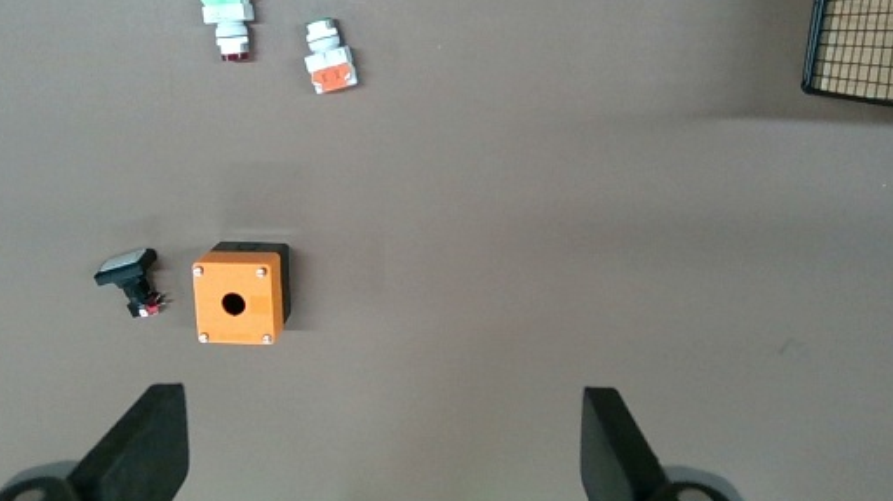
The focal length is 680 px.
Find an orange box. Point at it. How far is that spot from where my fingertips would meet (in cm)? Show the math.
Where the fingertips would meet: pixel (384, 425), depth: about 16.4 cm
Orange box: pixel (241, 280), depth: about 60.1 cm
Forward = object depth - fingertip depth = 60.1 - 16.4 = 43.7 cm
Right of the fingertips: about -15.5 cm
Down from the fingertips: about 3.6 cm
Straight-line distance = sqrt(forward^2 + right^2 + down^2) = sqrt(43.7^2 + (-15.5)^2 + 3.6^2) = 46.5 cm
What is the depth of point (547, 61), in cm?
60.8
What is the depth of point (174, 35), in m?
0.622
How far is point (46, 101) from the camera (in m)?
0.642
